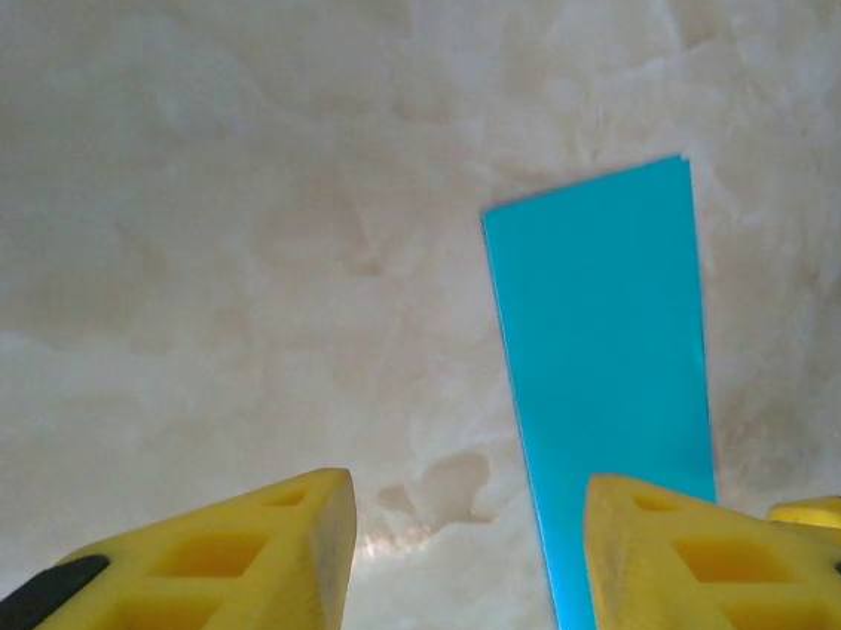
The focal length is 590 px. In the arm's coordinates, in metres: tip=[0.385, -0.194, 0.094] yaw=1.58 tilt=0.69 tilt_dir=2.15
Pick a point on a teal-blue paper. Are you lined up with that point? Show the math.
Teal-blue paper: pixel (596, 266)
Spot straight below the gripper: (307, 389)
Offset right in the picture ≈ 0.104 m
Offset up in the picture ≈ 0.030 m
Picture right, in the arm's axes = (cos(yaw), sin(yaw)) = (cos(1.58), sin(1.58)) = (-0.009, 1.000)
Picture up, in the arm's axes = (-sin(yaw), cos(yaw)) = (-1.000, -0.009)
Move = offset right * picture right + offset up * picture up = 0.104 * (-0.009, 1.000) + 0.030 * (-1.000, -0.009) = (-0.031, 0.104) m
Target = tip + move = (0.385, -0.194) + (-0.031, 0.104) = (0.354, -0.090) m
Length of the move = sqrt((-0.031)^2 + 0.104^2) = 0.109 m
Lined up (within 0.02 m)? 0.109 >= 0.02, so no
